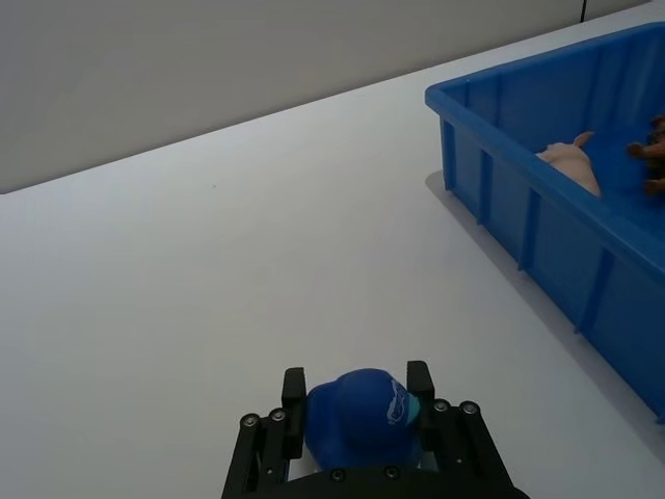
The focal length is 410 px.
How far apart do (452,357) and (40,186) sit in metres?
0.441

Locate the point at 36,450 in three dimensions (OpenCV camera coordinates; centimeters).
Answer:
(-14.3, 9.9, 19.5)

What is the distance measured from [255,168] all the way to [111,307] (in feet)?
0.564

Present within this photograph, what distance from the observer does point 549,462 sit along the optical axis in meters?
0.154

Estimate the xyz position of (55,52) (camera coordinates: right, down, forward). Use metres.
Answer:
(-0.272, -0.186, 0.396)

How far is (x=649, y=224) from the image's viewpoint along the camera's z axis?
0.231m

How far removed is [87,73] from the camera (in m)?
0.414

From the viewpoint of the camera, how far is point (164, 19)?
16.05 inches

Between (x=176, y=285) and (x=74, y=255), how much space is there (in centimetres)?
10.9

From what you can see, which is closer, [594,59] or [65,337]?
[65,337]

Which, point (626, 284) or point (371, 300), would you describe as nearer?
point (626, 284)

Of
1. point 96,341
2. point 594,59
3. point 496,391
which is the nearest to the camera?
point 496,391

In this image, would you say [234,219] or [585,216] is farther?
[234,219]

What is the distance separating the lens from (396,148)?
1.187 ft

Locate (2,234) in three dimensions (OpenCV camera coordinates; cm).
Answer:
(-29.3, -0.8, 35.8)

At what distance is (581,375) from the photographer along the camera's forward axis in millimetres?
176

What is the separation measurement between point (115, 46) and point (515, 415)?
18.34 inches

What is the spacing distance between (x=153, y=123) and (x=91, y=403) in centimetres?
34.2

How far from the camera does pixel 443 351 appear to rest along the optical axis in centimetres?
19.8

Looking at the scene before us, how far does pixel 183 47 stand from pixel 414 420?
1.410 feet

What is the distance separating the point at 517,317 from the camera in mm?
205

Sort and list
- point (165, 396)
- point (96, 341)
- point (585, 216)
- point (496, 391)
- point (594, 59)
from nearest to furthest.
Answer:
point (585, 216) → point (496, 391) → point (165, 396) → point (96, 341) → point (594, 59)

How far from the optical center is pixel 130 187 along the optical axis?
0.388 m
